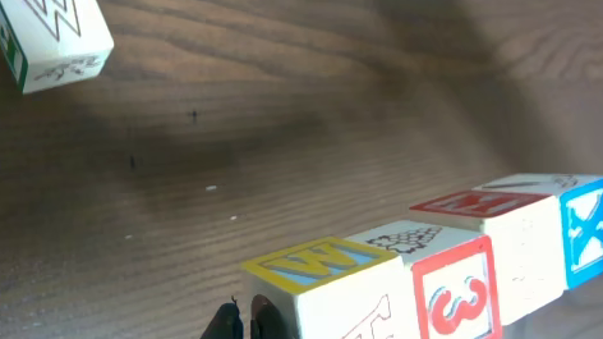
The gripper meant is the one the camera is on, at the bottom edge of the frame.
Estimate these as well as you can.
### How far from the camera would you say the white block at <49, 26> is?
roughly 137 mm

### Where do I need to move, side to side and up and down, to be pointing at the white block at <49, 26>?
left 66 mm, up 57 mm

